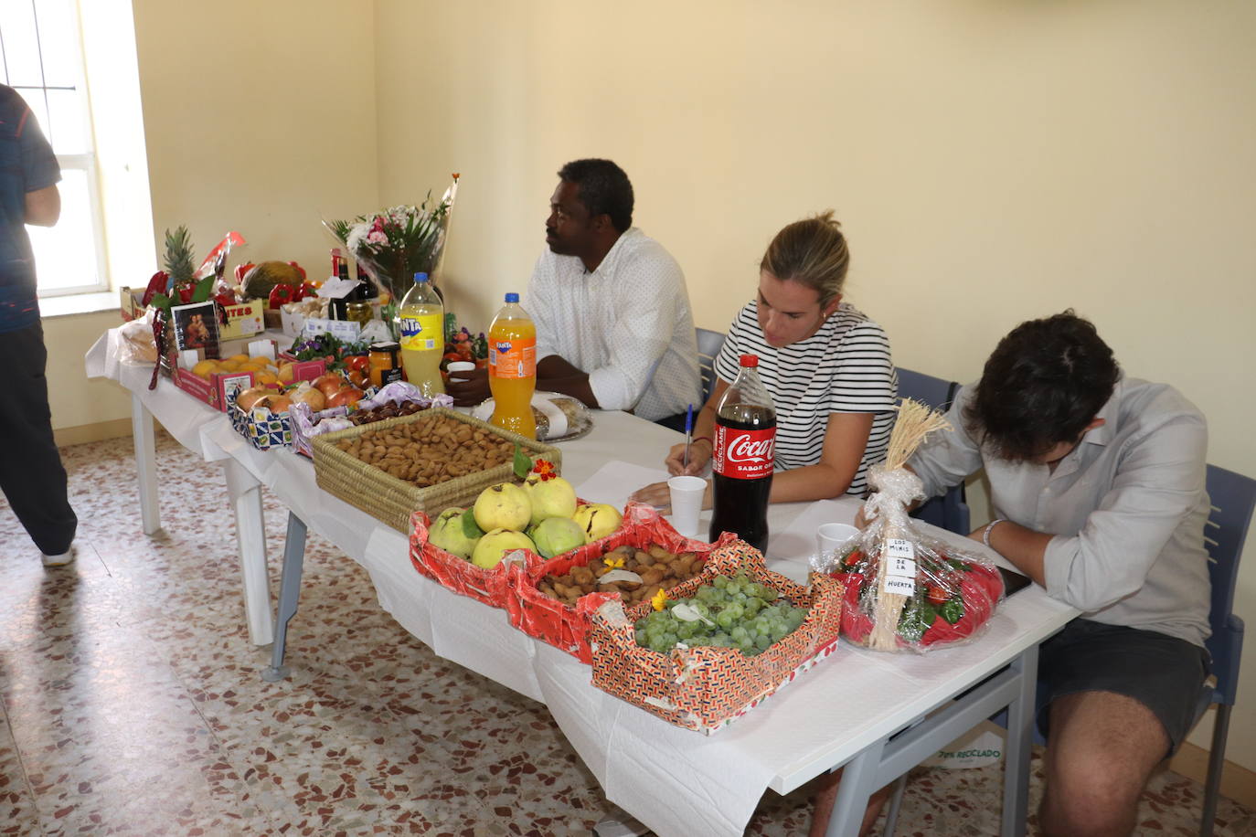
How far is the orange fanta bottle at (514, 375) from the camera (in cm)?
202.7
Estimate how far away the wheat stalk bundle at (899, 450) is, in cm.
134.6
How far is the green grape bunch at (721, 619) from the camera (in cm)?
118.5
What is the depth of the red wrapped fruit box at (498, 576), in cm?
145.0
